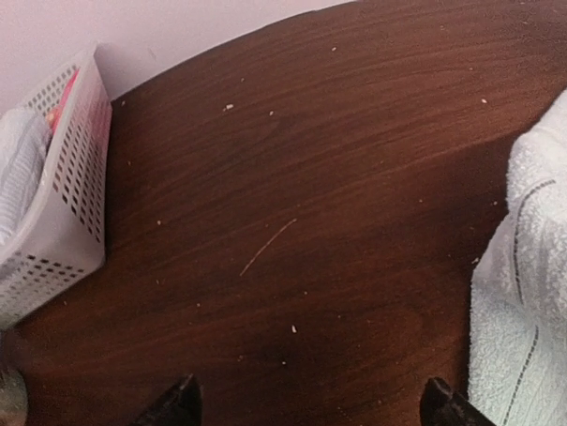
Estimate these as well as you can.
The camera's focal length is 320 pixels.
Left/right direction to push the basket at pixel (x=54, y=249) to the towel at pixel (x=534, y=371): right.
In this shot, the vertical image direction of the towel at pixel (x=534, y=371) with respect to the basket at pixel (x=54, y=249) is down.
